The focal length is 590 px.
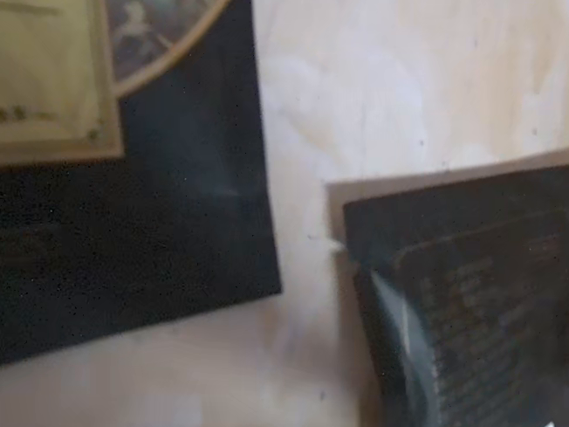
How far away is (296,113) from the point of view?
97 mm

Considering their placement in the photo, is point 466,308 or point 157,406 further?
point 466,308

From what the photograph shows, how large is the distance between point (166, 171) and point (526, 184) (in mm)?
80

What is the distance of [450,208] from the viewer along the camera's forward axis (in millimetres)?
112

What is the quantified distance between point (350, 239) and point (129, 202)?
0.036 m

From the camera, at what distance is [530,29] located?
0.128 meters

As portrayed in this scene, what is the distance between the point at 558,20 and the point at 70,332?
12.0cm

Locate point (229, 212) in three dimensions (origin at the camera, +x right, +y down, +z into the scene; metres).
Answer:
(-0.007, 0.000, 0.091)

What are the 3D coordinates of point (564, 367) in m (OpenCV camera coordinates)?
(0.070, 0.036, 0.135)

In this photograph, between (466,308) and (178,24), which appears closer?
(178,24)

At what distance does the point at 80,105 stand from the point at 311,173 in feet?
0.115

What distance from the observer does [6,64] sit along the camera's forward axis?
0.251ft

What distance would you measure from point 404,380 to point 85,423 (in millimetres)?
54

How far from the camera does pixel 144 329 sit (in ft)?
0.281

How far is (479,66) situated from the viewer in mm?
119

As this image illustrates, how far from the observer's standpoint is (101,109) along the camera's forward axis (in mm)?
82

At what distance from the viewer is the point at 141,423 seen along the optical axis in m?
0.086

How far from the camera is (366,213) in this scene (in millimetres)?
102

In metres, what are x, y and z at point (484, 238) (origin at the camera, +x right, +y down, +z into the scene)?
(0.042, 0.005, 0.118)
